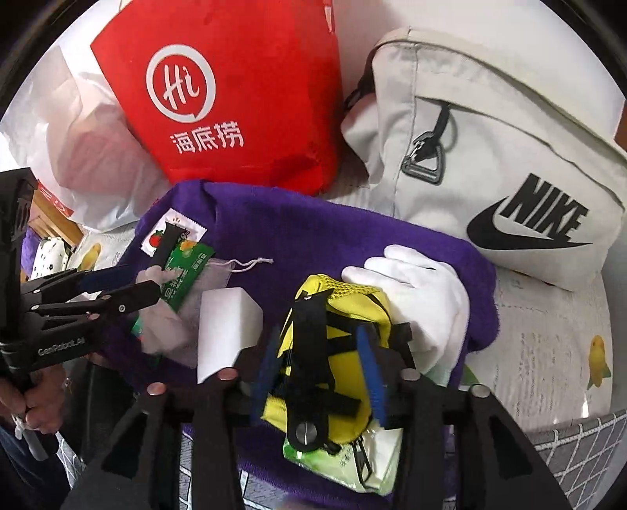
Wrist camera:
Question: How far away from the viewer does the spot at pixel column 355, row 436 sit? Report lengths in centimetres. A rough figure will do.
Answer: The spot at pixel column 355, row 436 sits about 10 centimetres away.

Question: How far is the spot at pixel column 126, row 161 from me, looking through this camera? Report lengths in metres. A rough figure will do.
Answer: Somewhere near 0.23 metres.

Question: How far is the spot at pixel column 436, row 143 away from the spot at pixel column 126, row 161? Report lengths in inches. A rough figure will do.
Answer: Best guess: 14 inches.

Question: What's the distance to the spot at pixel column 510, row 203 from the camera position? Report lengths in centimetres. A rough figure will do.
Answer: That's 13 centimetres.

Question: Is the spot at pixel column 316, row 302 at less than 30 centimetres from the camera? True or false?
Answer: true

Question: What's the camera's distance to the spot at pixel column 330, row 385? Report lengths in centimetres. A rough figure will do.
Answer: About 11 centimetres.

